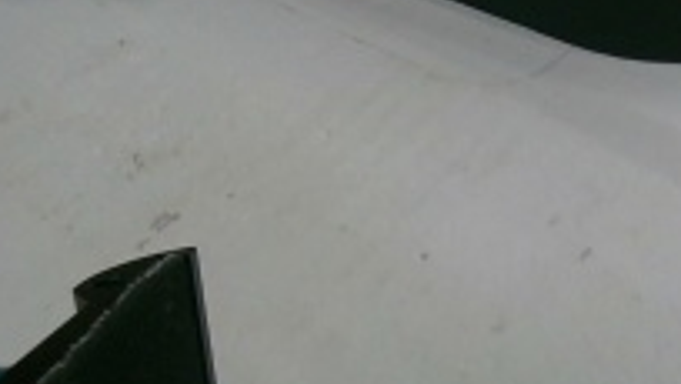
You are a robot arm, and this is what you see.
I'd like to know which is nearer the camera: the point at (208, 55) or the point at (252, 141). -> the point at (252, 141)
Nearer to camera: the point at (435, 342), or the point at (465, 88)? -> the point at (435, 342)
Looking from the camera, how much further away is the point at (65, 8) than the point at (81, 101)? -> 5.3 centimetres
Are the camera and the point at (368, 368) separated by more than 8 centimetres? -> yes
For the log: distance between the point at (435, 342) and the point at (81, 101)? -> 17.4 centimetres
